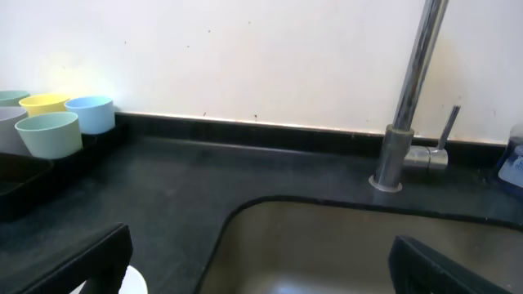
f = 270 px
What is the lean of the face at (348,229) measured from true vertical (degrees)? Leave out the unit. 77
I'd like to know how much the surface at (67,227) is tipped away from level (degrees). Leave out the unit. 0
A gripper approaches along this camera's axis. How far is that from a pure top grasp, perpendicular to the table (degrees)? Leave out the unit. 62
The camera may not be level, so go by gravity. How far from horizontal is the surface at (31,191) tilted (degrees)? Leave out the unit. 89
